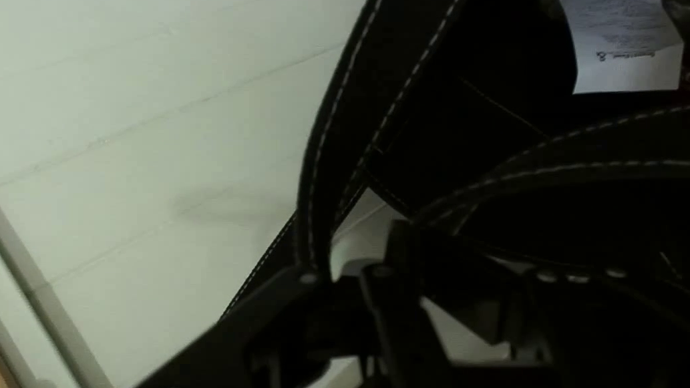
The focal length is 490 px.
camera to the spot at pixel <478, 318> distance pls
136 millimeters.

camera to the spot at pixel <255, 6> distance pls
504 millimeters.

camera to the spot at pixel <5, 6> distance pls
391 millimeters.

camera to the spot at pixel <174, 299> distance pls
344 millimeters.

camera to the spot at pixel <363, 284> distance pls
123 millimeters.

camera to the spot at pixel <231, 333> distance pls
100 millimeters.

